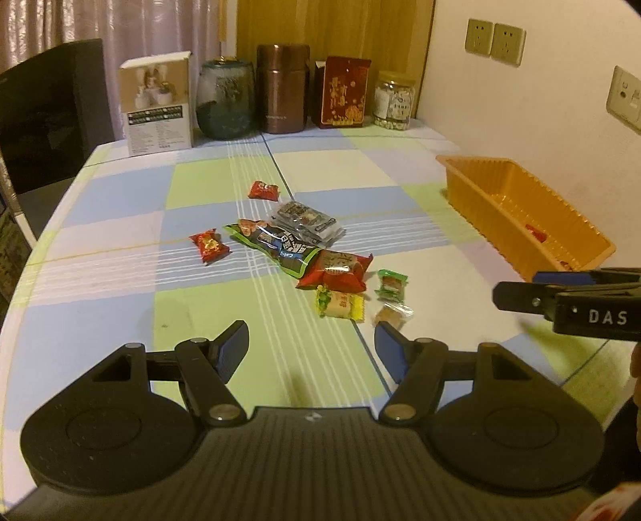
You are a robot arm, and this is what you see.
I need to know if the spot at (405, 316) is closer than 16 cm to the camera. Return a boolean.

false

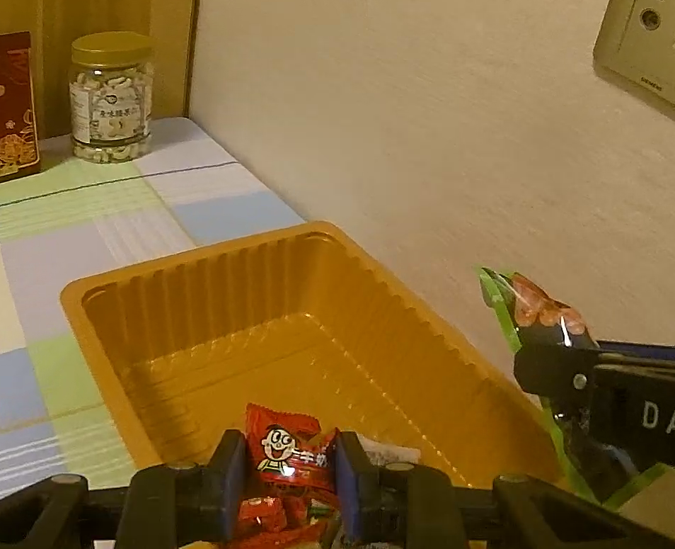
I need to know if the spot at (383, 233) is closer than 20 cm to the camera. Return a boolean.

false

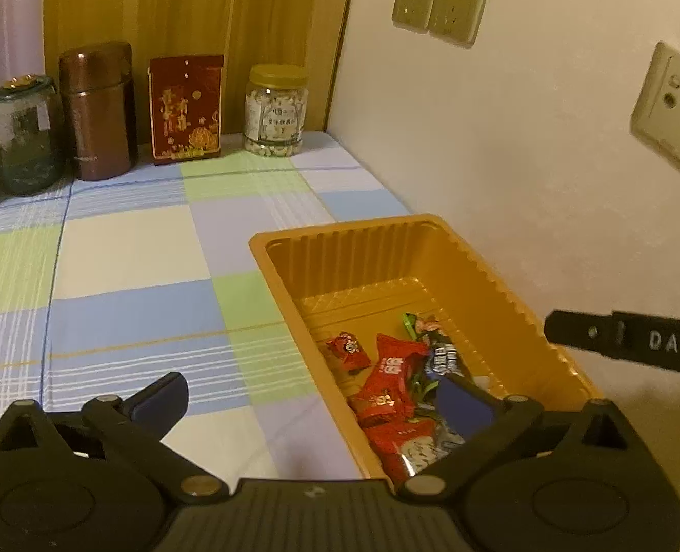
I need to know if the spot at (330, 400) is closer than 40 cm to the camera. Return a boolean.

true

